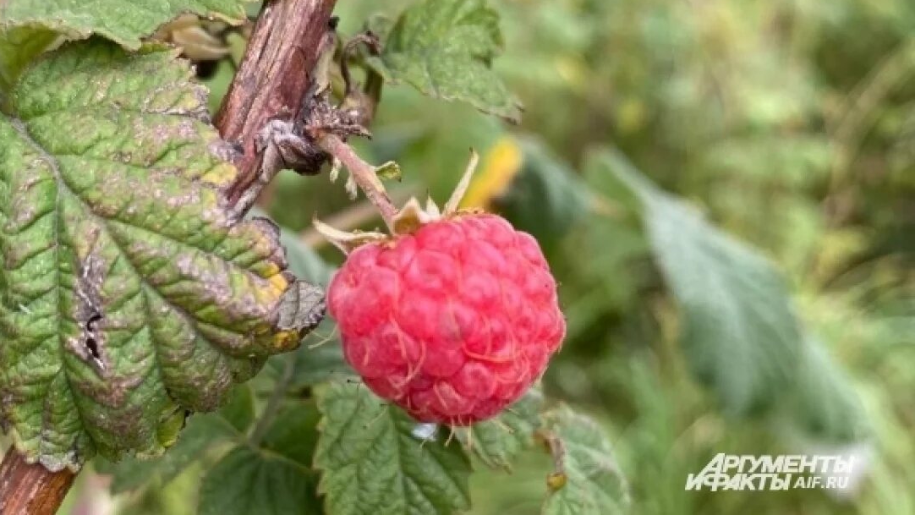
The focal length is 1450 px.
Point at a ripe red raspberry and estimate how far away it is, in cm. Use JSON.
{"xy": [449, 317], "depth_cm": 12.7}
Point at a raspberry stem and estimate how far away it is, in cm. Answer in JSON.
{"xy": [361, 175], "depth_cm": 12.7}
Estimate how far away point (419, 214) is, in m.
0.131
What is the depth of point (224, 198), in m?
0.121
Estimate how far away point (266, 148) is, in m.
0.125
